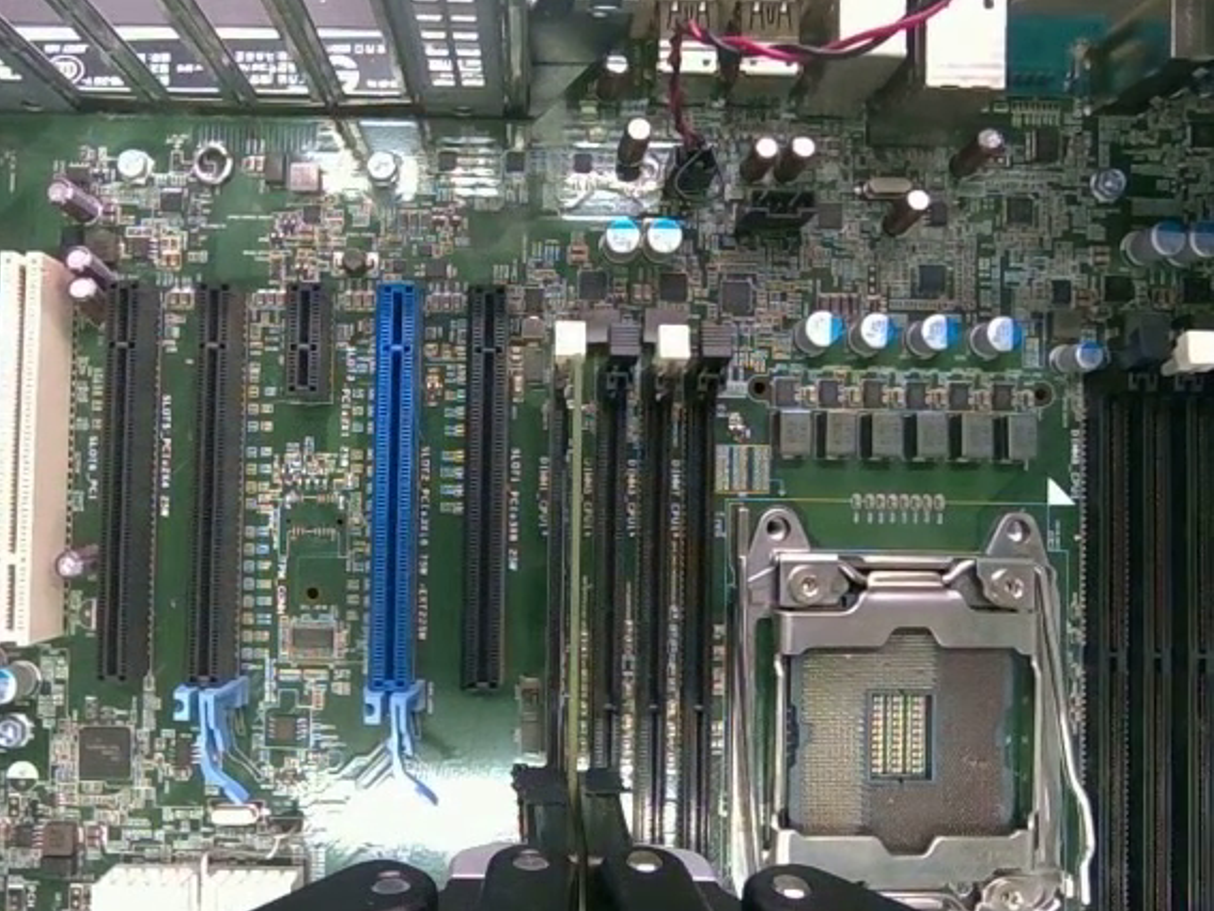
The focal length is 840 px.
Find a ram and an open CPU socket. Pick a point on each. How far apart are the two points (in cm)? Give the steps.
Ram: at (571, 559), depth ≈ 18.7 cm
Open CPU socket: at (903, 721), depth ≈ 19.1 cm
Difference across the image ≈ 8.4 cm
Depth difference = 19.1 - 18.7 = 0.4 cm
Total distance = √(difference across the image² + depth difference²) = √(8.4² + 0.4²) = 8.4 cm
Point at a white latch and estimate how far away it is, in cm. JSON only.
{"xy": [571, 341], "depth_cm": 17.6}
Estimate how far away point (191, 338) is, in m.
0.196
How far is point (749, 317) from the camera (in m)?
0.196
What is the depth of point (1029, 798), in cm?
19.0
